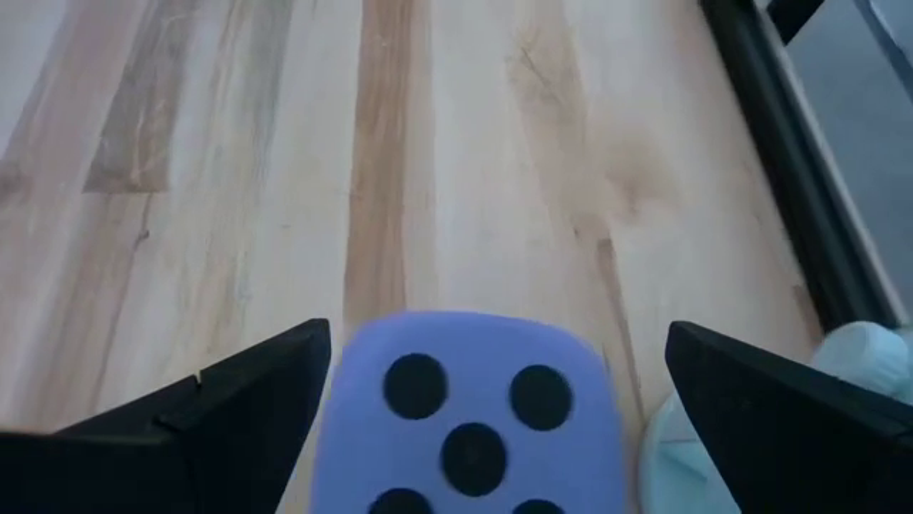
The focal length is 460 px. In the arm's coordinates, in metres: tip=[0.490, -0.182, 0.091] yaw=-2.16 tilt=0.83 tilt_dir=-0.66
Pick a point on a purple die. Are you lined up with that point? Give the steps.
Purple die: pixel (471, 416)
Where the gripper would land if lowered straight down: (492, 357)
Error right in the image ~ -0.007 m
Error up in the image ~ -0.015 m
Image right, in the arm's axes = (cos(yaw), sin(yaw)) = (cos(-2.16), sin(-2.16)) = (-0.556, -0.831)
Image up, in the arm's axes = (-sin(yaw), cos(yaw)) = (0.831, -0.556)
Move = error right * image right + error up * image up = -0.007 * (-0.556, -0.831) + (-0.015) * (0.831, -0.556) = (-0.009, 0.014) m
Goal = tip + move = (0.490, -0.182) + (-0.009, 0.014) = (0.481, -0.168) m
Length of the move = sqrt((-0.009)**2 + 0.014**2) = 0.017 m
Lined up (within 0.02 m)? 0.017 < 0.02, so yes
